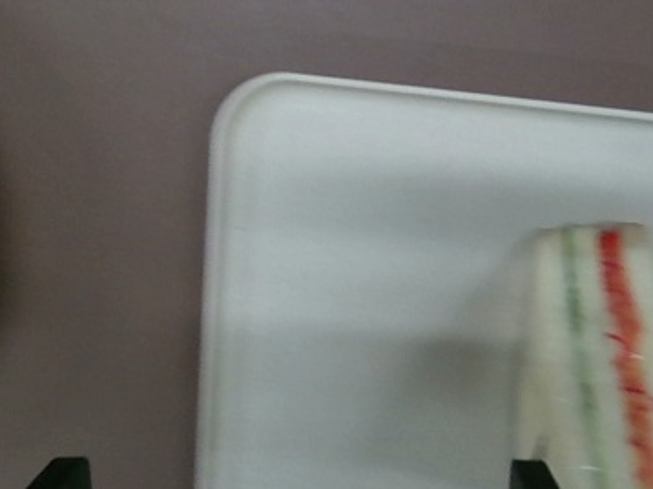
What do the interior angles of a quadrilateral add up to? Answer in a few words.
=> 360 degrees
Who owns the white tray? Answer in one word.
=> Unknown
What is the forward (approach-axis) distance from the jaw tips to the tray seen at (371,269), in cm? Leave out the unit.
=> 18.6
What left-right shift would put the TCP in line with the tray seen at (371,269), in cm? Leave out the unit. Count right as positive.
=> 1.9
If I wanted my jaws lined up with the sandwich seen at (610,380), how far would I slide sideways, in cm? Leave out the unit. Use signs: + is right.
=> 11.2
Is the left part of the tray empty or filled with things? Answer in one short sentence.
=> The left part of the tray is empty.
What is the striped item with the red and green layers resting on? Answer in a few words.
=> On the white tray
